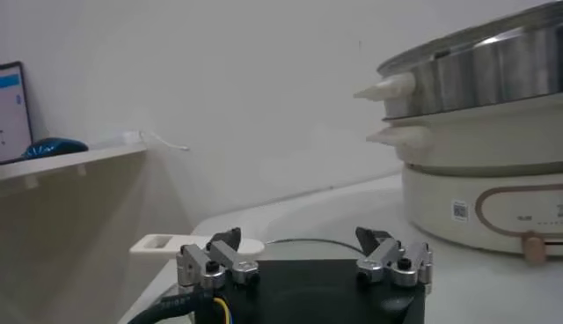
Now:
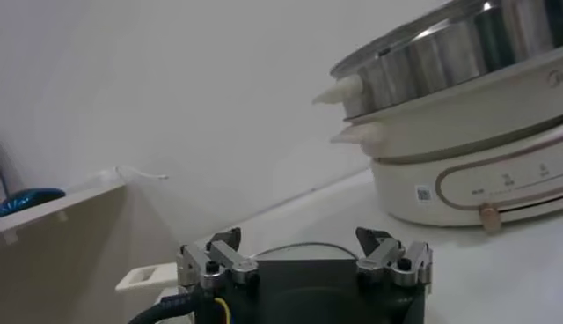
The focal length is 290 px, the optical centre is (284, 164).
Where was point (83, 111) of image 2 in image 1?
[116, 70]
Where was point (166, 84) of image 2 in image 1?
[202, 56]
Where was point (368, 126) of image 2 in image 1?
[412, 129]
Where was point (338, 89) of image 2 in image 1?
[387, 86]
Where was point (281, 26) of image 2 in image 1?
[327, 15]
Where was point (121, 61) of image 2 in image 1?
[161, 26]
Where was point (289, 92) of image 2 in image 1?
[324, 84]
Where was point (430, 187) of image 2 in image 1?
[470, 204]
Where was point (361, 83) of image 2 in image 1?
[415, 82]
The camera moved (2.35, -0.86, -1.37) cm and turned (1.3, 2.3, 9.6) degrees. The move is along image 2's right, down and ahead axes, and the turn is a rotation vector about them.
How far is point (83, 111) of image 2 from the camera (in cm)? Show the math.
Same point in image 1: (116, 70)
Lens distortion: small
Corrected for the turn = (116, 70) rotated by (-1.3, -2.3, -9.6) degrees = (88, 106)
Parallax in x = 88 - 83 = 5 px, too small to triangulate
Depth ≈ 70.7 cm
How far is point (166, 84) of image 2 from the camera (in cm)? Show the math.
Same point in image 1: (202, 56)
Lens distortion: small
Corrected for the turn = (202, 56) rotated by (-1.3, -2.3, -9.6) degrees = (173, 78)
Parallax in x = 173 - 166 = 7 px, too small to triangulate
Depth ≈ 70.3 cm
